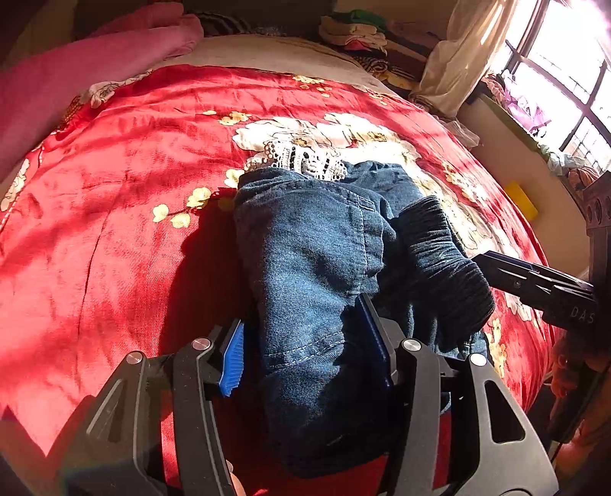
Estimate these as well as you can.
<question>Where in the image can you see the folded dark-blue denim pants?</question>
<answer>(324, 267)</answer>
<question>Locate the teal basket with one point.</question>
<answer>Not found.</answer>
